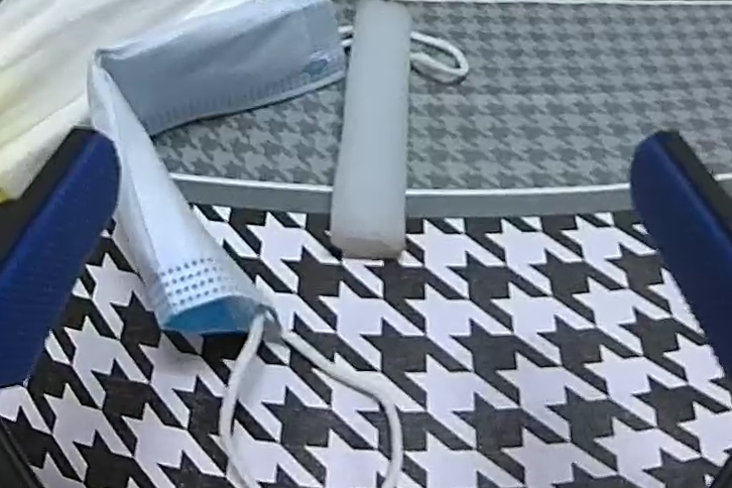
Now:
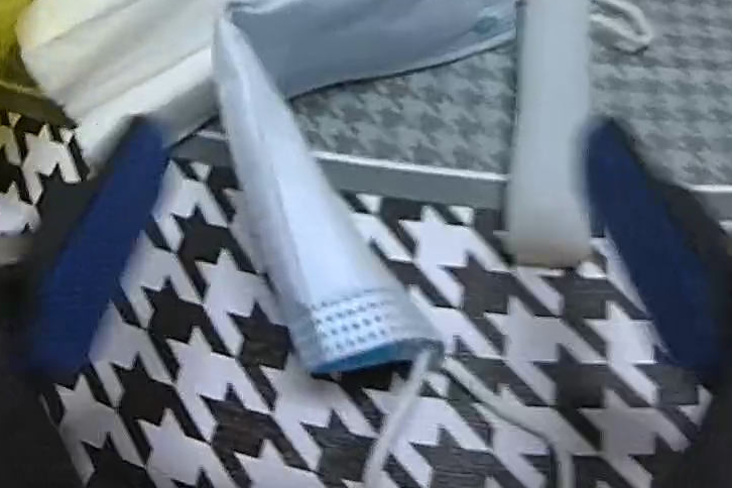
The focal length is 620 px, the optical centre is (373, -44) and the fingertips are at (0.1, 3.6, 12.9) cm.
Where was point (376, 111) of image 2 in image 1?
[227, 141]
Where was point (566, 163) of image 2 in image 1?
[381, 176]
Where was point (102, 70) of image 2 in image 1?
[4, 115]
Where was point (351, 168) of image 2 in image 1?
[206, 186]
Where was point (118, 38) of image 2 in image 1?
[15, 88]
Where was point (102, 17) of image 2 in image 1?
[2, 71]
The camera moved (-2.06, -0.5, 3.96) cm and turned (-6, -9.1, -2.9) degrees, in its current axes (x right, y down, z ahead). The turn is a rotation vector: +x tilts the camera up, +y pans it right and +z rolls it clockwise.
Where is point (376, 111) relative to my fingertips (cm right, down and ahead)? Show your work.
Same point in image 1: (227, 141)
Lens distortion: too large to triangulate
Depth by eye ≈ 17.8 cm
Right of the camera ≈ 0.1 cm
Down from the camera ≈ 4.6 cm
Offset = (right, down, depth) - fingertips = (0.1, 4.6, 17.8) - (0.1, 3.6, 12.9) = (0.0, 1.0, 4.9) cm
Would the fingertips close on that exact spot? no
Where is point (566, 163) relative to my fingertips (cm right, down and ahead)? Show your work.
Same point in image 1: (381, 176)
Lens distortion: too large to triangulate
Depth by eye ≈ 14.6 cm
Right of the camera ≈ 4.9 cm
Down from the camera ≈ 5.3 cm
Offset = (right, down, depth) - fingertips = (4.9, 5.3, 14.6) - (0.1, 3.6, 12.9) = (4.8, 1.7, 1.7) cm
Would the fingertips close on that exact spot? no
